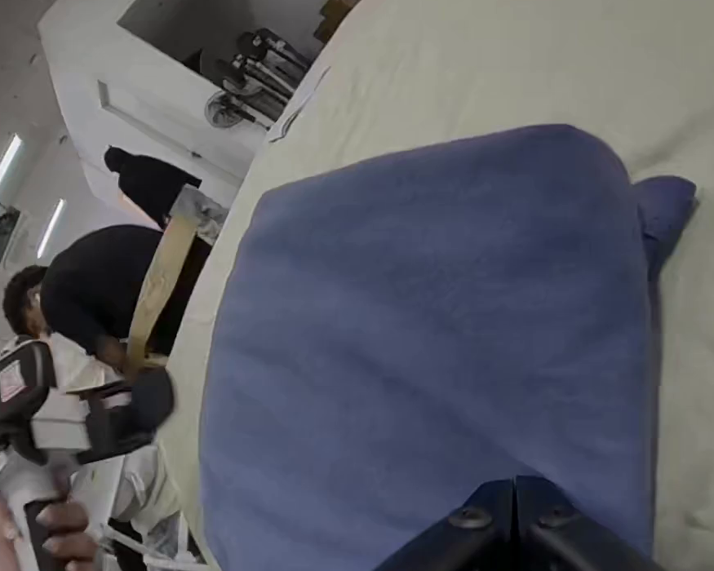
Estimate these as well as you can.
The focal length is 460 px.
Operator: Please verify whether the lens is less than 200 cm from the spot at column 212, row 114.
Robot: Nope
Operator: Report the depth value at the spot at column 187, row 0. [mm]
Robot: Around 5261 mm
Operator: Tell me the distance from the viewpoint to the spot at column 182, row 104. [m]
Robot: Around 4.229 m
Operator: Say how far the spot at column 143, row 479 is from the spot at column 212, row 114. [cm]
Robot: Around 379.8 cm
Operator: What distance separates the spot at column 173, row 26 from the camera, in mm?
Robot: Around 5473 mm
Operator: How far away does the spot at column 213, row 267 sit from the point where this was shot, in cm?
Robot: Around 87.5 cm
